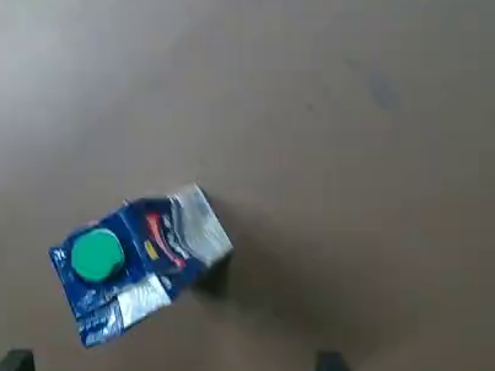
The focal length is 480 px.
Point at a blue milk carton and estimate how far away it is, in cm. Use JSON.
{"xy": [136, 262], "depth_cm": 30.8}
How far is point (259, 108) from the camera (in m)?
0.474
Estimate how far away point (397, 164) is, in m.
0.455
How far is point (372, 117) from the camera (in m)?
0.456
